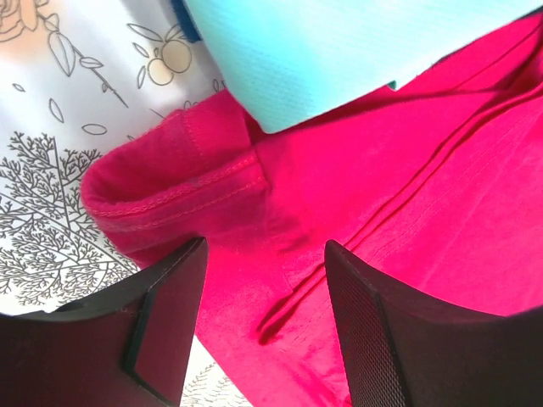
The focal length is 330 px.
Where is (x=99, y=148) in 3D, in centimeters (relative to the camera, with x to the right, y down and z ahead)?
(-5.8, -2.0, 11.6)

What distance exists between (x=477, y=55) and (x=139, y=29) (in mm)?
141

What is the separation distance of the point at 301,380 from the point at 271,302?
9.3 cm

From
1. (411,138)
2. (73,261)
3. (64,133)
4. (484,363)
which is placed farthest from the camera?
(411,138)

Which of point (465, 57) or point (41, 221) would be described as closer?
point (41, 221)

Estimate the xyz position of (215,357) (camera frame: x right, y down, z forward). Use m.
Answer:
(-0.029, 0.087, 0.190)

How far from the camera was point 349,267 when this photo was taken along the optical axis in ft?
0.34

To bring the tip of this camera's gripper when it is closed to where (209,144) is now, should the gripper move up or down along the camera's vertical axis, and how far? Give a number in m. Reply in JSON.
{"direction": "up", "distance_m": 0.041}

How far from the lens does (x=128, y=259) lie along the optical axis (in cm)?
14.4

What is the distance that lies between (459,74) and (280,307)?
0.14 metres

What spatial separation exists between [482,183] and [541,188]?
55 mm

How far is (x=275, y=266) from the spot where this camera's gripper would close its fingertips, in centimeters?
2.1

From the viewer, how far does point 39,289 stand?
138 millimetres

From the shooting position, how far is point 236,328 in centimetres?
18.1

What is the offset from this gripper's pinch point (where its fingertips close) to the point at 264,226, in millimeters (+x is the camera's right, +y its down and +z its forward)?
(1, -9, 1)

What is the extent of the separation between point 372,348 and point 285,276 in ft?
0.31

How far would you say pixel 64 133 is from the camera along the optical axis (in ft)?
0.36

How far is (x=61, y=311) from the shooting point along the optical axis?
0.226 ft

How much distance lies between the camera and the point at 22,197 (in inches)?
4.59

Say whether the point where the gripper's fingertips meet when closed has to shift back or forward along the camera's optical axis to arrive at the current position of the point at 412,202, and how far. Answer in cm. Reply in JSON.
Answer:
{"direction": "forward", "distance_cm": 2.9}

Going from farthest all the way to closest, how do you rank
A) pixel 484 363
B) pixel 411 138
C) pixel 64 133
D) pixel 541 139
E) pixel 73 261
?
pixel 541 139 > pixel 411 138 > pixel 73 261 > pixel 64 133 > pixel 484 363

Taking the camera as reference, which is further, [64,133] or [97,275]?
[97,275]

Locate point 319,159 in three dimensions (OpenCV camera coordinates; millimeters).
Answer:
(24, -20, 144)

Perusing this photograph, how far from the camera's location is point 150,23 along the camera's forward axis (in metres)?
0.10

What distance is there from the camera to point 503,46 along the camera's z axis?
5.81 inches

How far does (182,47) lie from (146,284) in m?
0.07

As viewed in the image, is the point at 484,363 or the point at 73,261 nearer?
the point at 484,363
